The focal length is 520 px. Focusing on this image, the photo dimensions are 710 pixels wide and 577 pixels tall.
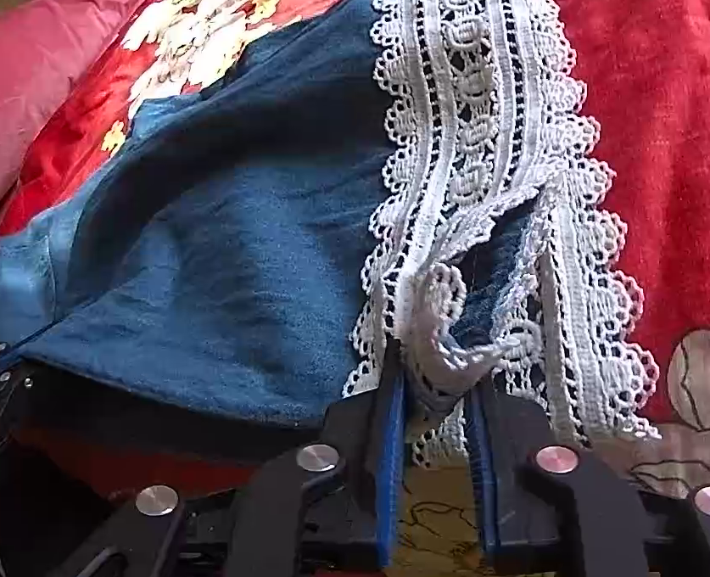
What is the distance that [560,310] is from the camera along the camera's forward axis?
13.1 centimetres

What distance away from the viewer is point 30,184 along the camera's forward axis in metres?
0.492

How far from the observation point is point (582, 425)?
0.410 feet

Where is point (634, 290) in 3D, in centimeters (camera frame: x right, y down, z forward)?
(7.4, 0.2, 12.6)

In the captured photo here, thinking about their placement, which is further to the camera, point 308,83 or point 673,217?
point 308,83

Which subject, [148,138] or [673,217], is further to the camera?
[148,138]

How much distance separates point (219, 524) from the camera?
0.241 feet

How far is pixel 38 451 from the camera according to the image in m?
0.359

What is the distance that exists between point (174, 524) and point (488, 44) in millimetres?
163

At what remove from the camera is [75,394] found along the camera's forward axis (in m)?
0.256

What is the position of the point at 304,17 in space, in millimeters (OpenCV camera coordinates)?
(-37, -172, 303)

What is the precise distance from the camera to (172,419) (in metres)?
0.215

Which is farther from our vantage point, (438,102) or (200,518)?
(438,102)

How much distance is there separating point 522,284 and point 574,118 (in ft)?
0.187

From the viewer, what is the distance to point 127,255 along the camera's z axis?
0.879 feet

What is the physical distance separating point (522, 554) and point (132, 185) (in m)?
0.253

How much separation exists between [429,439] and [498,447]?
0.215 ft
